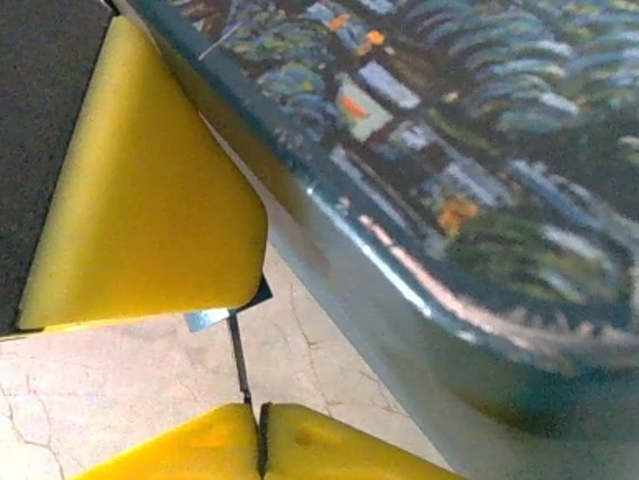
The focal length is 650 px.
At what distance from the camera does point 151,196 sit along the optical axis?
7.3cm

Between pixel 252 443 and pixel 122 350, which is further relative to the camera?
pixel 122 350

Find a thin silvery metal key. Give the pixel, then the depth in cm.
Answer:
[240, 367], 16.0 cm

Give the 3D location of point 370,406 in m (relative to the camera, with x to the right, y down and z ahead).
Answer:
(0.011, 0.036, 0.144)

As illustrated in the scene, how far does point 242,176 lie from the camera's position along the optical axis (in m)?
0.088

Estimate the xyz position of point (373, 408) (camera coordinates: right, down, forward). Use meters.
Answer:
(0.011, 0.036, 0.144)

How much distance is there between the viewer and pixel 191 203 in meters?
0.080

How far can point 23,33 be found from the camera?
63 mm

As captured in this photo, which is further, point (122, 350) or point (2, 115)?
point (122, 350)

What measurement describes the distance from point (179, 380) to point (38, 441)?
4.8cm

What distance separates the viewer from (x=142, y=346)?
0.574 ft

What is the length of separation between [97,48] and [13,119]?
0.012 metres

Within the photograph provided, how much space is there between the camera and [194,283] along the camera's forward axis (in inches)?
3.21

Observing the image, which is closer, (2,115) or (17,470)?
(2,115)

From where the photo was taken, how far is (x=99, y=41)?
6.8cm

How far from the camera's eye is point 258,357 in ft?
0.523

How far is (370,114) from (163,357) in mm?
124

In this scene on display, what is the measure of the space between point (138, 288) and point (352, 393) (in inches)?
3.29
